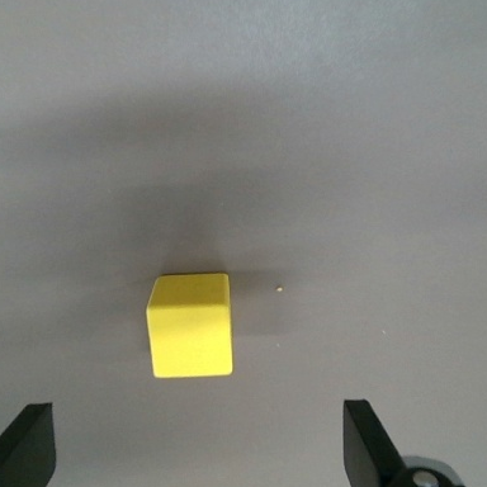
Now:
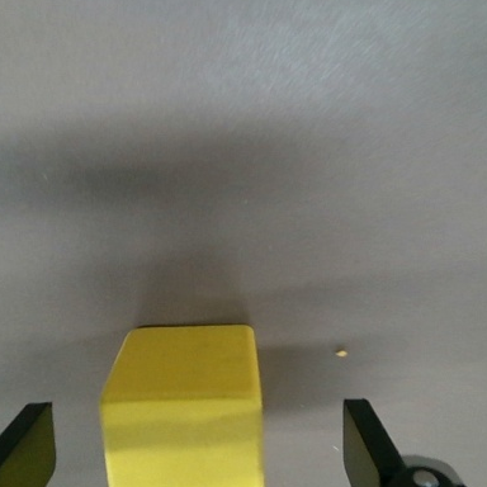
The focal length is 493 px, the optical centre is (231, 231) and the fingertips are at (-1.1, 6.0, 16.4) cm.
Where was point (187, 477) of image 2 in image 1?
[192, 347]
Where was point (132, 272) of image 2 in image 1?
[157, 229]
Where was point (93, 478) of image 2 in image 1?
[137, 364]
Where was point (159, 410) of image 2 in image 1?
[178, 312]
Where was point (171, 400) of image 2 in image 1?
[184, 307]
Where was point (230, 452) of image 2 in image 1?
[214, 334]
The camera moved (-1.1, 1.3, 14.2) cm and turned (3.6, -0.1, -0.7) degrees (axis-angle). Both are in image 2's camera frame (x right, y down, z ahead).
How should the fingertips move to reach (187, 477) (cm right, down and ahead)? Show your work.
Match in image 1: (192, 347)
Lens distortion: small
With the camera's turn undone = (192, 347) rotated by (-3.6, 0.1, 0.7) degrees = (191, 380)
Disparity in y = 380 − 477 = -97 px
Pixels from centre = 380 − 231 = 149 px
Depth = (focal length × move down − pixels from centre × move ahead) ÷ disparity = (493 × 1.3 − 149 × 14.2) ÷ (-97) = (640.9 − 2115.8) ÷ (-97) = -1474.9 ÷ (-97) = 15.2 cm
Right of the camera = (x − centre x) × depth ÷ focal length = (187 − 231) × 15.2 ÷ 493 = -1.4 cm
Down from the camera = (y − centre y) × depth ÷ focal length = (477 − 231) × 15.2 ÷ 493 = 7.6 cm
Offset = (right, down, depth) − fingertips = (-1.4, 7.6, 15.2) − (-1.1, 6.0, 16.4) = (-0.3, 1.6, -1.2) cm
If I closed now, would that point be between the fingertips? maybe
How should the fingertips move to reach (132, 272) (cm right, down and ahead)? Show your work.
Match in image 1: (157, 229)
Lens distortion: small
With the camera's turn undone = (157, 229) rotated by (-3.6, 0.1, 0.7) degrees = (158, 259)
Disparity in x = 158 − 132 = 26 px
Pixels from centre = 158 − 231 = -73 px
Depth = (focal length × move right − pixels from centre × move ahead) ÷ disparity = (493 × (-1.1) − (-73) × 14.2) ÷ 26 = (-542.3 − (-1036.6)) ÷ 26 = 494.3 ÷ 26 = 19.0 cm
Right of the camera = (x − centre x) × depth ÷ focal length = (132 − 231) × 19.0 ÷ 493 = -3.8 cm
Down from the camera = (y − centre y) × depth ÷ focal length = (272 − 231) × 19.0 ÷ 493 = 1.6 cm
Offset = (right, down, depth) − fingertips = (-3.8, 1.6, 19.0) − (-1.1, 6.0, 16.4) = (-2.7, -4.4, 2.6) cm
If I closed now, would that point be between the fingertips? no
